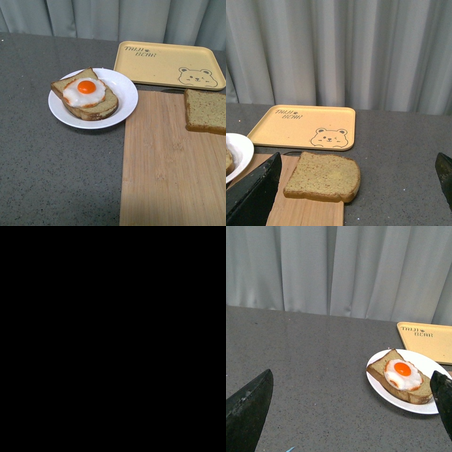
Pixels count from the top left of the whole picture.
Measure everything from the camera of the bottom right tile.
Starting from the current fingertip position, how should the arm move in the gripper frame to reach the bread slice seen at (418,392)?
Go 17.1 centimetres right, 22.4 centimetres down and 21.1 centimetres forward.
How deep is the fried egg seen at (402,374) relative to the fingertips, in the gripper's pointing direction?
Estimated 24.8 centimetres.
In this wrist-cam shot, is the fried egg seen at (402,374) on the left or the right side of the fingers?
Right, judging by the image.
